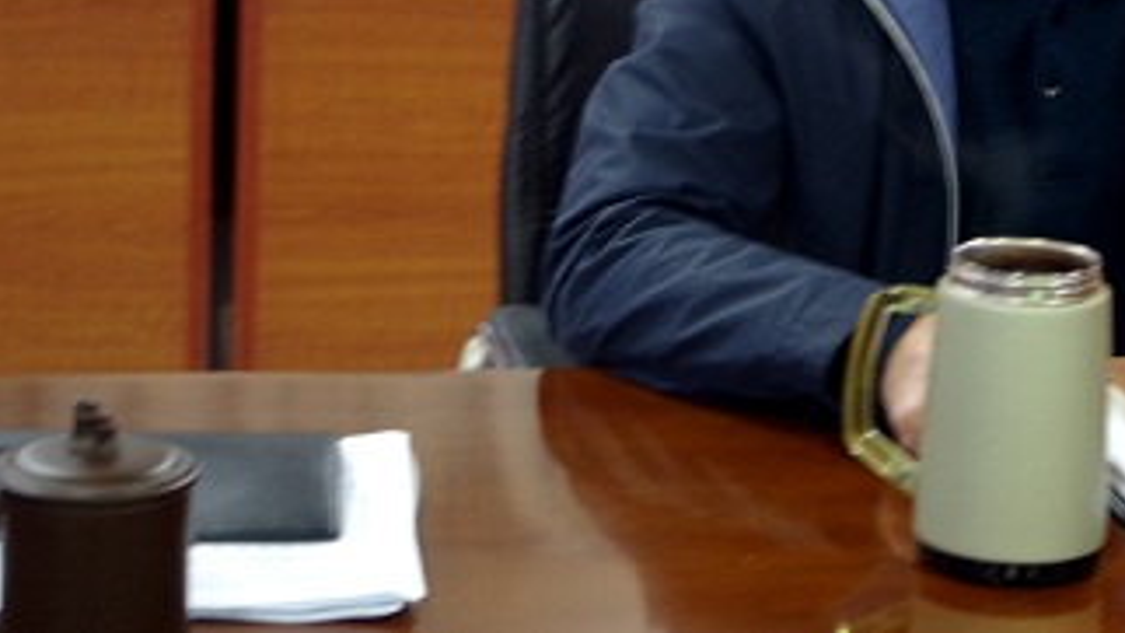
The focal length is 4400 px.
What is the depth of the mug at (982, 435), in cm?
212.1
